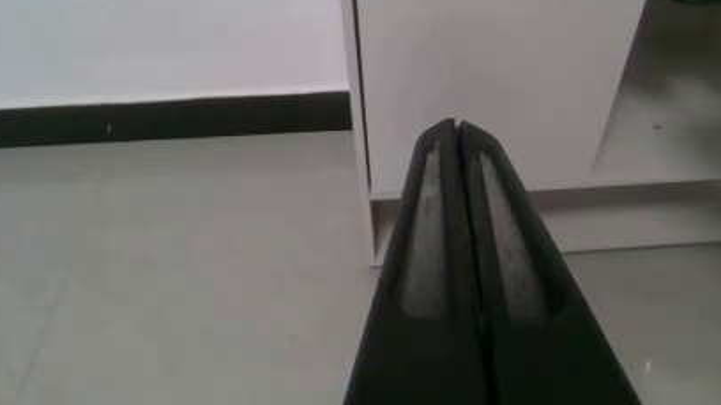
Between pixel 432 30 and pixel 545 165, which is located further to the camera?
pixel 545 165

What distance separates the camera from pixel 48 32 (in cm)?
75.8

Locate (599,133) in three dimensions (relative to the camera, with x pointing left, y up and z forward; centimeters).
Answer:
(-23.4, 6.7, 55.0)

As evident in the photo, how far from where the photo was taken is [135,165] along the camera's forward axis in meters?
0.856

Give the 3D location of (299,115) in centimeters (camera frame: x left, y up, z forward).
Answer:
(8.7, 12.7, 85.0)

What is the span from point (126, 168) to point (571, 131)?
0.615m

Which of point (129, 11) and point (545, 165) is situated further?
point (129, 11)

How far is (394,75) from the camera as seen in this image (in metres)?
0.483

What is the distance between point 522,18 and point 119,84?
58.5cm

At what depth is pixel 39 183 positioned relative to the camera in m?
0.847

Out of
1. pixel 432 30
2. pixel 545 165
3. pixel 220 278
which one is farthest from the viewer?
pixel 220 278

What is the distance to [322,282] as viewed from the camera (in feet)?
2.336

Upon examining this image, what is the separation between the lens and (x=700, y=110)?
0.665 meters

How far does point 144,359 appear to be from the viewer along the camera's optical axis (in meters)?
0.668

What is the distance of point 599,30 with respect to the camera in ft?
1.511

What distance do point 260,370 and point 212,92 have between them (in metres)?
0.391

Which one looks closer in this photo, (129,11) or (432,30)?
(432,30)

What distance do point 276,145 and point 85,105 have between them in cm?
26.6

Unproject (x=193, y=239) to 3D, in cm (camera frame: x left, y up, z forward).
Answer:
(21.1, -4.6, 76.6)

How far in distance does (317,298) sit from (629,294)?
369 mm

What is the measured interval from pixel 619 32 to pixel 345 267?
413mm

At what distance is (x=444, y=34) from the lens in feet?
1.498

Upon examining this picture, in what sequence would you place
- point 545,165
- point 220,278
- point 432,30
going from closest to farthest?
point 432,30 < point 545,165 < point 220,278
